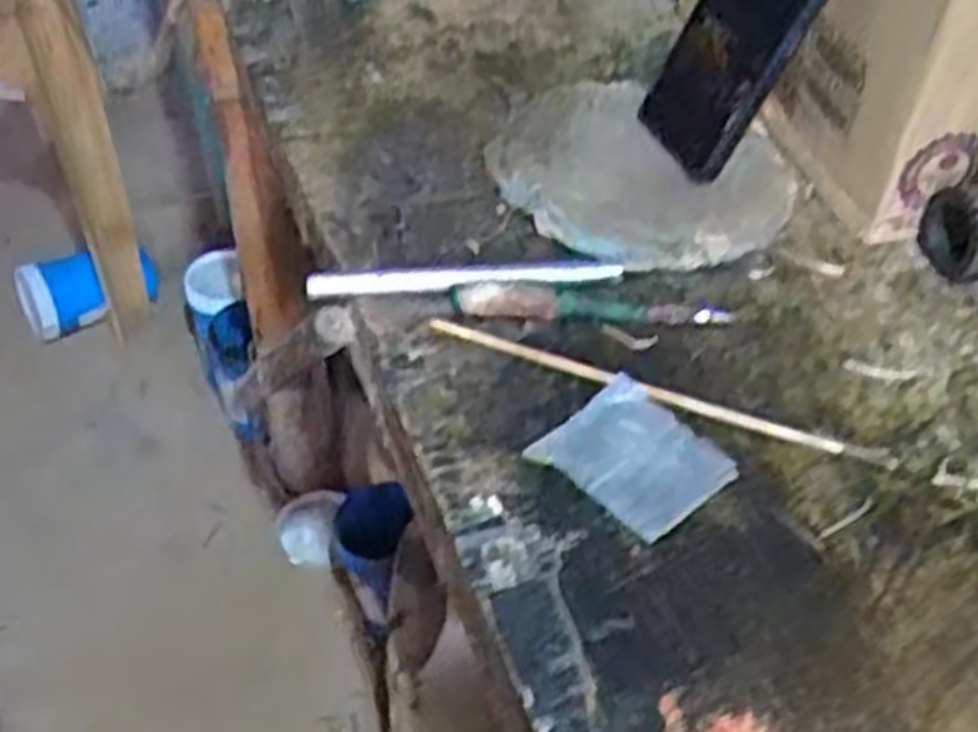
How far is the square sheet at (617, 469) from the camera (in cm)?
50.4
